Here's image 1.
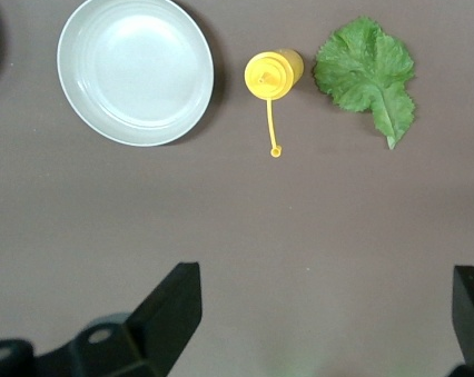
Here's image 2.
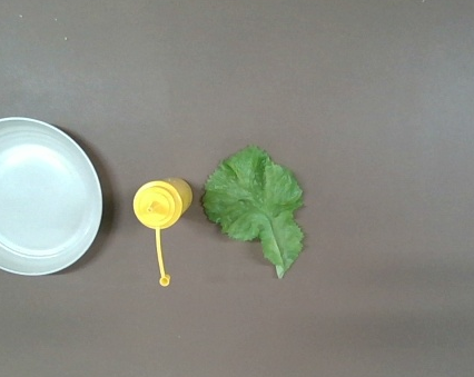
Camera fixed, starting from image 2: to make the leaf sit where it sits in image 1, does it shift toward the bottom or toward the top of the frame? Toward the top
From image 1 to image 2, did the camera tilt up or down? Up
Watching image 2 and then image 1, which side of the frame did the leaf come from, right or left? Left
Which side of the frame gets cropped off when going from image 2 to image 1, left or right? Right
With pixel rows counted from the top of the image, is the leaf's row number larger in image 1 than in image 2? No
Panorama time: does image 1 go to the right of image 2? No
